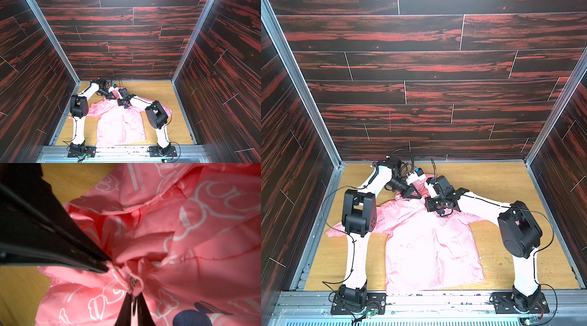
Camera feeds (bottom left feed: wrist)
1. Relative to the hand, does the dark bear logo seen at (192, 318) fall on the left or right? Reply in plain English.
Right, that's it.
